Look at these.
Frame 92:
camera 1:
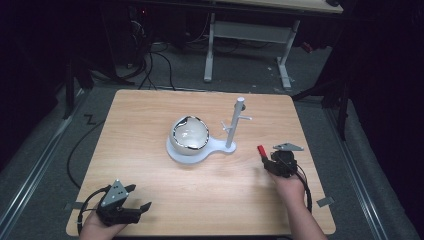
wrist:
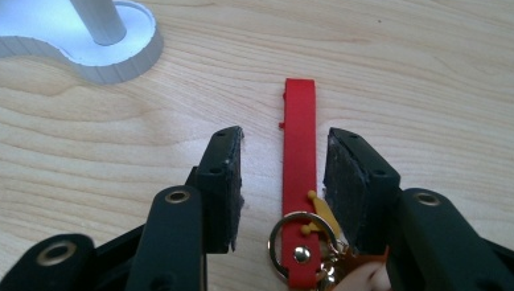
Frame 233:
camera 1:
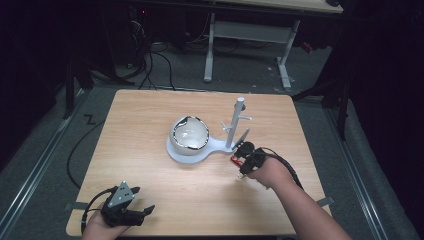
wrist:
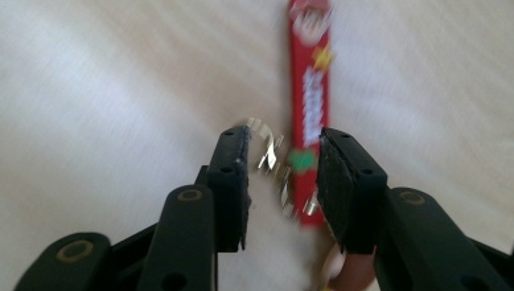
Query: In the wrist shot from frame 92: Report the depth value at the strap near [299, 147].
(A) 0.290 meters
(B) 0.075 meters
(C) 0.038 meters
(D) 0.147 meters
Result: D
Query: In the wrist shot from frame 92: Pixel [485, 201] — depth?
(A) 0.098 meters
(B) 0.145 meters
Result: B
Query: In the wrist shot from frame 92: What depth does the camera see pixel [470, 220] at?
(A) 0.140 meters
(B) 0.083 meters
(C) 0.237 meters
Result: A
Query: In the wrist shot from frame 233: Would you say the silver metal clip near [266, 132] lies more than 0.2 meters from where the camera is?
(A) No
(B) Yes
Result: A
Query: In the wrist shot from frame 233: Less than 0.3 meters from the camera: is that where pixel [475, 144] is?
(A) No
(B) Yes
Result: B
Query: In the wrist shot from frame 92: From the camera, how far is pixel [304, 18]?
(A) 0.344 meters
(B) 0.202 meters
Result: B
